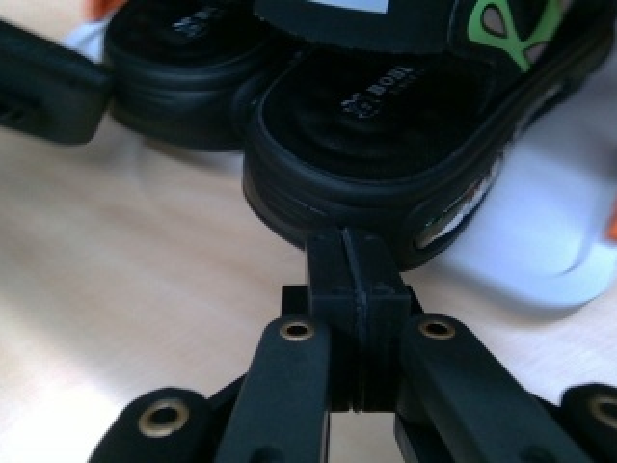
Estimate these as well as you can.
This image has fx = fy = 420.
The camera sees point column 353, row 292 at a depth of 72 millimeters.
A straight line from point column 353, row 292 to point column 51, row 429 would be 107 millimeters long.
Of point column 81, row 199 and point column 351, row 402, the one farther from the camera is point column 81, row 199.
